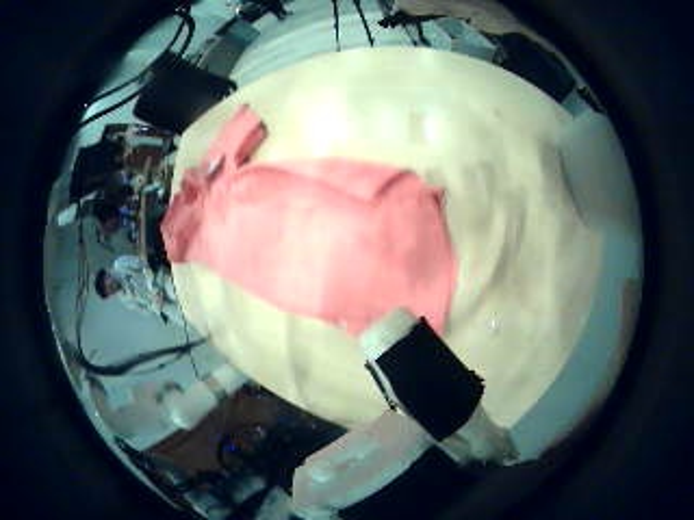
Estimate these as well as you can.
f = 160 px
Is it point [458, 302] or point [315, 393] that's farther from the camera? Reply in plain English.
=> Point [315, 393] is more distant.
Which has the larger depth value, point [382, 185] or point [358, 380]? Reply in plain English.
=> Point [358, 380] is farther.
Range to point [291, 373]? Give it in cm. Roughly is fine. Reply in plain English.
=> It's about 29 cm away.
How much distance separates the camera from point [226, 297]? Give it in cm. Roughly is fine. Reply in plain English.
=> 32 cm.
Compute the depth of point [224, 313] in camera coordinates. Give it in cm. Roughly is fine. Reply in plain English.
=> That's 34 cm.
